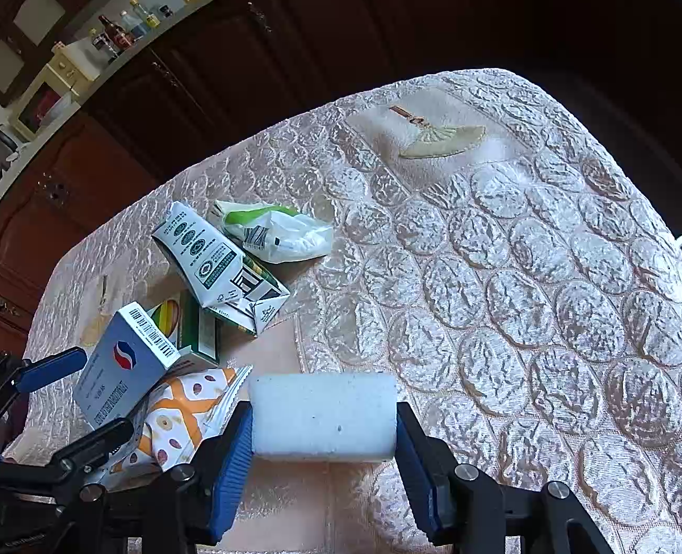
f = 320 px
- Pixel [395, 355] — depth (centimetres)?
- 14.2cm
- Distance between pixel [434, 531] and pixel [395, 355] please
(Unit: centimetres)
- 8.9cm
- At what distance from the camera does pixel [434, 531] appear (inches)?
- 2.2in
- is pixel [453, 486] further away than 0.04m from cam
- yes
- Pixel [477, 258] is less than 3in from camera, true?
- no
